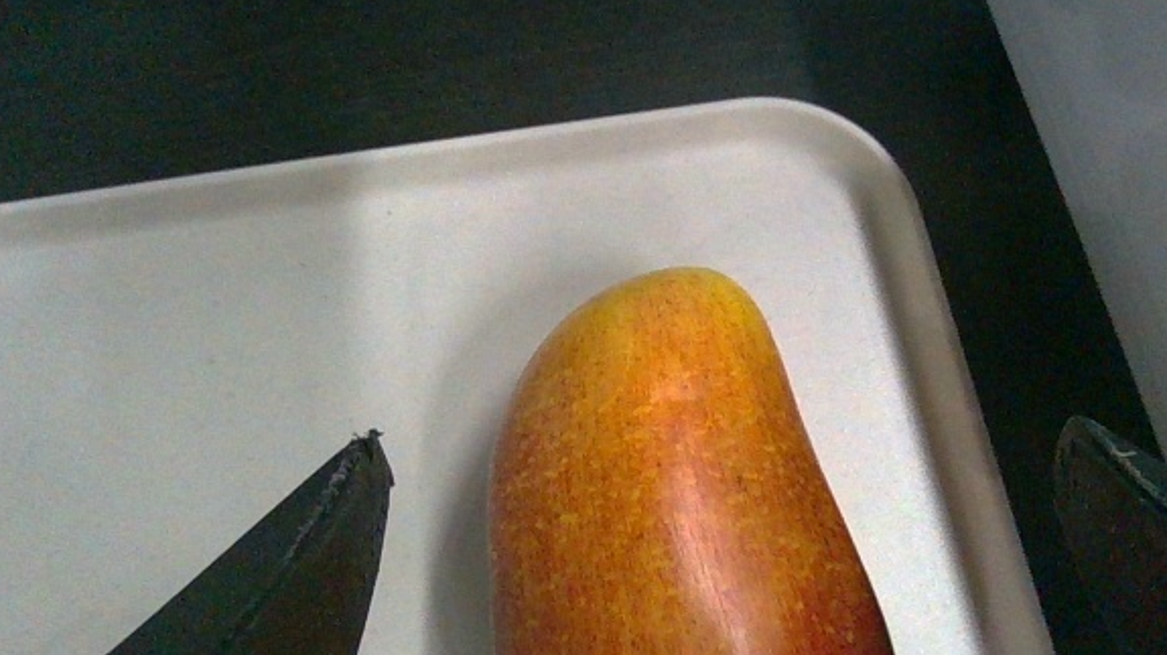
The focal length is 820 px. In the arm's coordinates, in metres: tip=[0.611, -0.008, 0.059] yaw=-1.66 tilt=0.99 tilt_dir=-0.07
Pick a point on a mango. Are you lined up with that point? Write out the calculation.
Mango: at (687, 605)
Going straight down, the gripper lands at: (713, 493)
Error right in the image ≈ -0.004 m
Error up in the image ≈ -0.014 m
Image right, in the arm's axes = (cos(yaw), sin(yaw)) = (cos(-1.66), sin(-1.66)) = (-0.089, -0.996)
Image up, in the arm's axes = (-sin(yaw), cos(yaw)) = (0.996, -0.089)
Move = error right × image right + error up × image up = -0.004 × (-0.089, -0.996) + (-0.014) × (0.996, -0.089) = (-0.014, 0.005) m
Target = tip + move = (0.611, -0.008) + (-0.014, 0.005) = (0.597, -0.003) m
Length of the move = √((-0.014)² + 0.005²) = 0.015 m
Lined up (within 0.02 m)? 0.015 < 0.02, so yes
